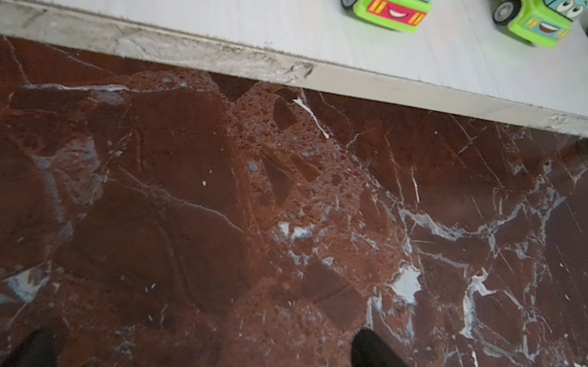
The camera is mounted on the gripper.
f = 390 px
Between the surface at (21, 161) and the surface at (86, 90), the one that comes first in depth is the surface at (21, 161).
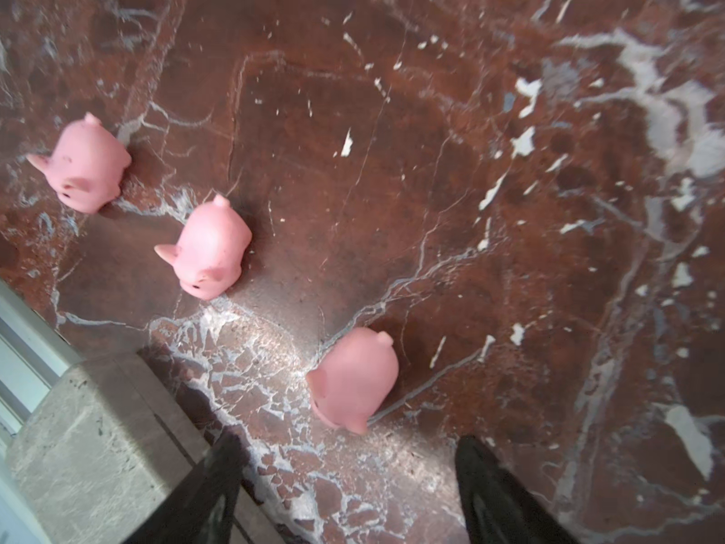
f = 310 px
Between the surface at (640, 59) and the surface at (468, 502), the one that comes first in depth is the surface at (468, 502).
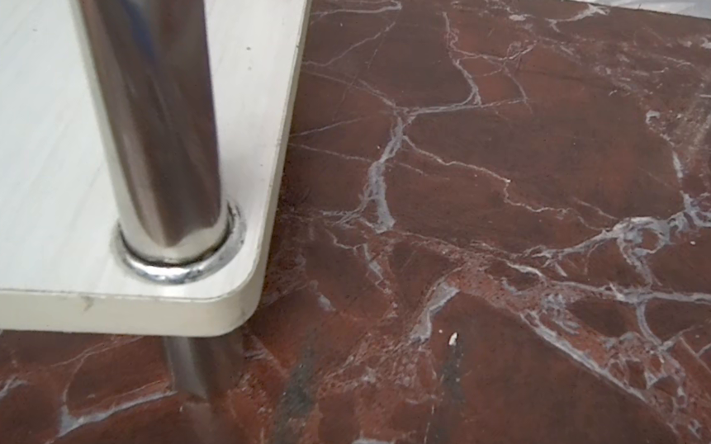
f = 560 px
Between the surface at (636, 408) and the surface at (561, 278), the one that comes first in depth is the surface at (636, 408).
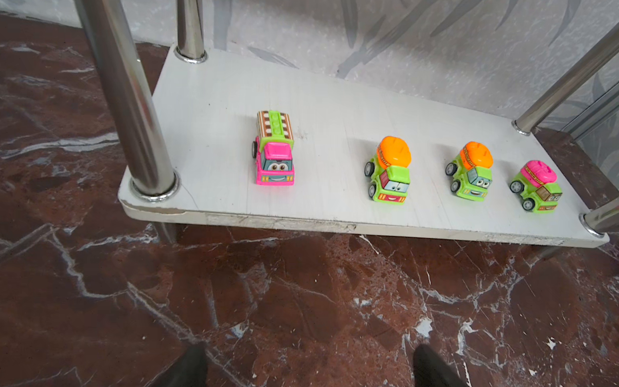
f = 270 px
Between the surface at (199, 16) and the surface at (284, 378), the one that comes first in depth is the surface at (284, 378).
